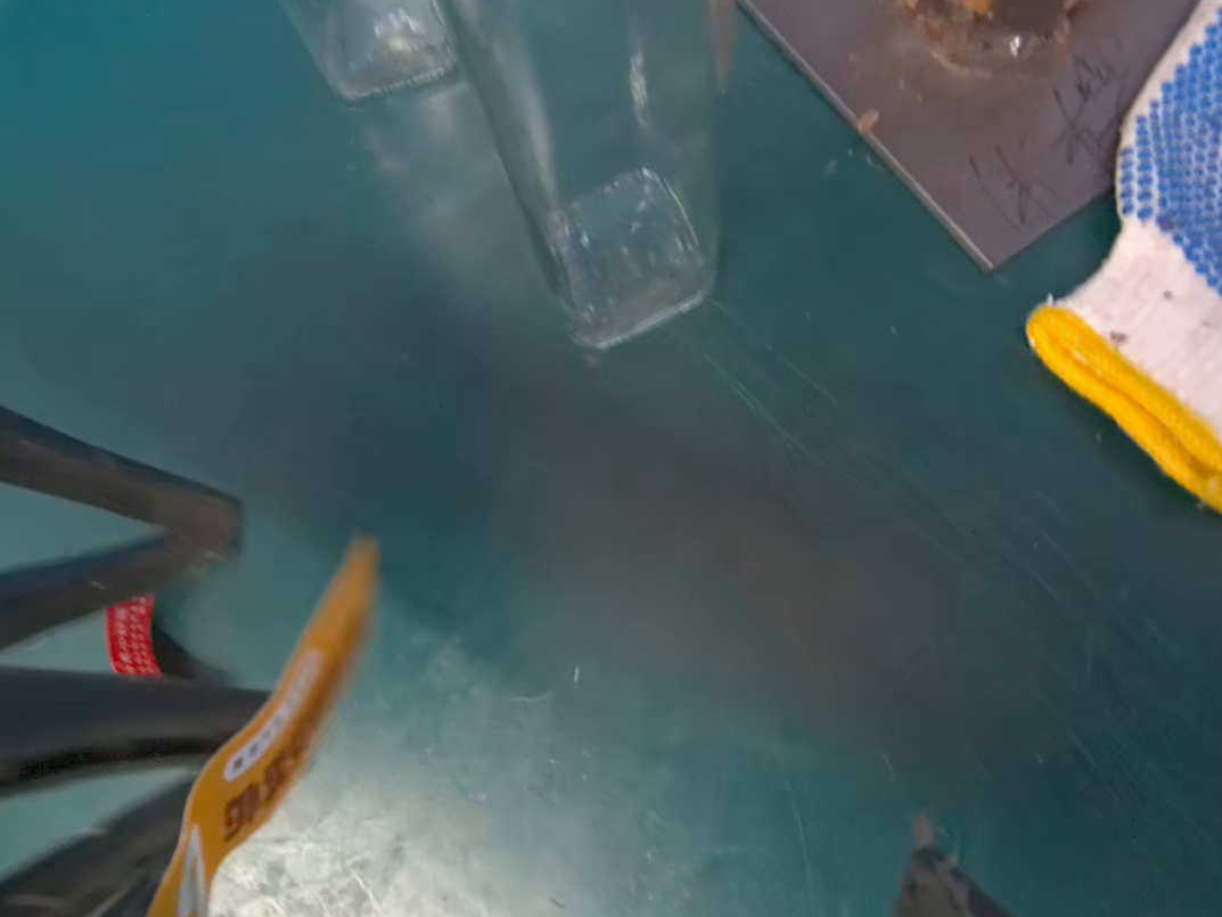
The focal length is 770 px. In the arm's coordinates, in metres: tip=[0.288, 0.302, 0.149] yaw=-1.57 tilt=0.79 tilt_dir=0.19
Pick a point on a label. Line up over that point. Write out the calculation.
Label: at (236, 794)
Going straight down, the gripper lands at: (619, 811)
Gap right in the image ≈ -0.045 m
Gap up in the image ≈ 0.011 m
Image right, in the arm's axes = (cos(yaw), sin(yaw)) = (cos(-1.57), sin(-1.57)) = (0.001, -1.000)
Image up, in the arm's axes = (-sin(yaw), cos(yaw)) = (1.000, 0.001)
Move = gap right * image right + gap up * image up = -0.045 * (0.001, -1.000) + 0.011 * (1.000, 0.001) = (0.011, 0.045) m
Target = tip + move = (0.288, 0.302) + (0.011, 0.045) = (0.299, 0.347) m
Length of the move = sqrt(0.011^2 + 0.045^2) = 0.046 m
Lined up to begin with (within 0.02 m)? 0.046 >= 0.02, so no
